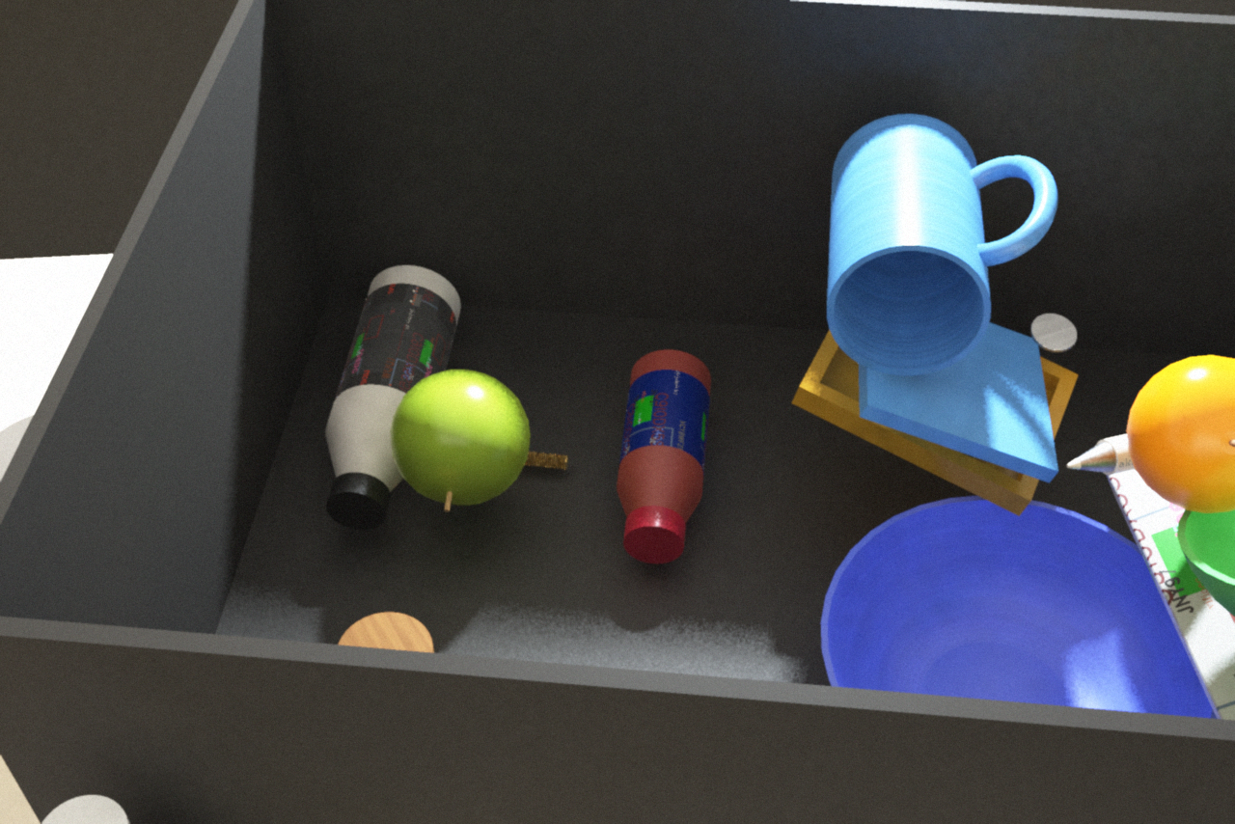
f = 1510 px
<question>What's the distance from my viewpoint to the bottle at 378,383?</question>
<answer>779 mm</answer>
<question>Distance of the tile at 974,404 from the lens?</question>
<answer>701 mm</answer>
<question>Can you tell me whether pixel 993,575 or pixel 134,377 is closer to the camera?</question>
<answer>Pixel 134,377</answer>
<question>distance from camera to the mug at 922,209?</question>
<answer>666 mm</answer>
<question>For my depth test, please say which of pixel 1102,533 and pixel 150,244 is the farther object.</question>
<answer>Pixel 1102,533</answer>
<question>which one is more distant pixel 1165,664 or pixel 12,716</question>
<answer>Pixel 1165,664</answer>
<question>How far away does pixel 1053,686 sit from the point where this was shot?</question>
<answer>711 mm</answer>
